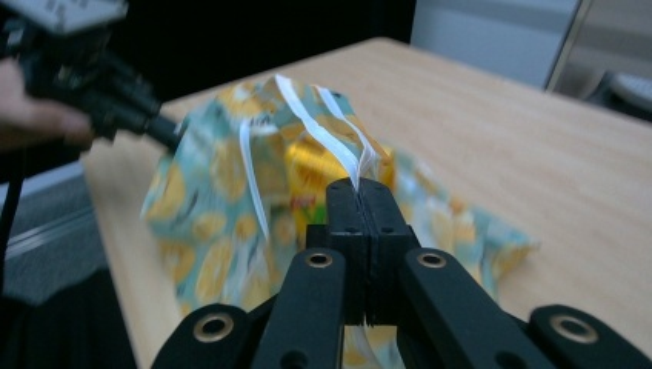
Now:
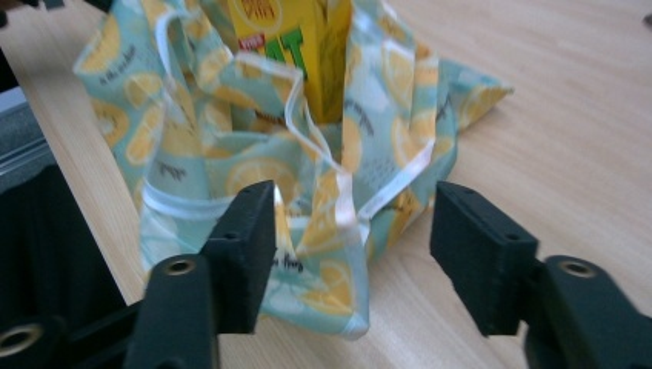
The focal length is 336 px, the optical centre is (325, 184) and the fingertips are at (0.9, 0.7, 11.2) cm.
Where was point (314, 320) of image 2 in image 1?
out of view
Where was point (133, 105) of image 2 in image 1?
[199, 241]
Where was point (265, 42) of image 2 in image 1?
[316, 202]
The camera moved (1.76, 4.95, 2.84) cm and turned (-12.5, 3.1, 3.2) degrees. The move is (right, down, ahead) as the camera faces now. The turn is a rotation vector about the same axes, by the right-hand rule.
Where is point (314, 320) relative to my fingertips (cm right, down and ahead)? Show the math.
Same point in image 1: out of view, so can't triangulate
Depth ≈ 14.5 cm
Right of the camera = (x - centre x) × depth / focal length = (314 - 325) × 14.5 / 336 = -0.5 cm
Down from the camera = (y - centre y) × depth / focal length = (320 - 184) × 14.5 / 336 = 5.9 cm
Offset = (right, down, depth) - fingertips = (-0.5, 5.9, 14.5) - (0.9, 0.7, 11.2) = (-1.4, 5.2, 3.3) cm
If I closed now, would that point be between the fingertips? no
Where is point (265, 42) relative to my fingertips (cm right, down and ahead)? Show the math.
Same point in image 1: (316, 202)
Lens distortion: small
Without the rotation = (316, 202) rotated by (12.5, -3.1, -3.2) degrees = (296, 129)
Parallax in y = 129 - 42 = 87 px
Pixels from centre = 129 - 184 = -55 px
Depth = (focal length × move down - pixels from centre × move ahead) / parallax = (336 × 4.95 - (-55) × 2.84) / 87 = (1663.2 - (-156.2)) / 87 = 1819.4 / 87 = 20.9 cm
Right of the camera = (x - centre x) × depth / focal length = (265 - 325) × 20.9 / 336 = -3.7 cm
Down from the camera = (y - centre y) × depth / focal length = (42 - 184) × 20.9 / 336 = -8.8 cm
Offset = (right, down, depth) - fingertips = (-3.7, -8.8, 20.9) - (0.9, 0.7, 11.2) = (-4.6, -9.5, 9.7) cm
If I closed now, would that point be between the fingertips? no
